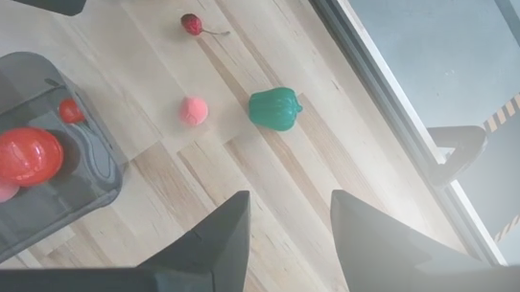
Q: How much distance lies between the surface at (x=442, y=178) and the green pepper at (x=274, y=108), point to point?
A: Roughly 229 mm.
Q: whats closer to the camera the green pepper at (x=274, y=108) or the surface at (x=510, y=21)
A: The green pepper at (x=274, y=108).
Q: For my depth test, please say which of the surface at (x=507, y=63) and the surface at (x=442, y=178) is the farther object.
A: The surface at (x=507, y=63).
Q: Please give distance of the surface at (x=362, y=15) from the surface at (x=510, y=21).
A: Roughly 792 mm.
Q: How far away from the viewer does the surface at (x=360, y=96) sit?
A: Roughly 387 mm.
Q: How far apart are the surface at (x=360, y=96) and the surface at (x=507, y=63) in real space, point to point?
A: Roughly 1570 mm.
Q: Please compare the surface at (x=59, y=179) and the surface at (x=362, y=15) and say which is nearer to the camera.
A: The surface at (x=59, y=179).
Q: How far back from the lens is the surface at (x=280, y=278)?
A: Roughly 368 mm.
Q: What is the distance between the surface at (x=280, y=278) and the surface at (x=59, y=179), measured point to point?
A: Roughly 266 mm.
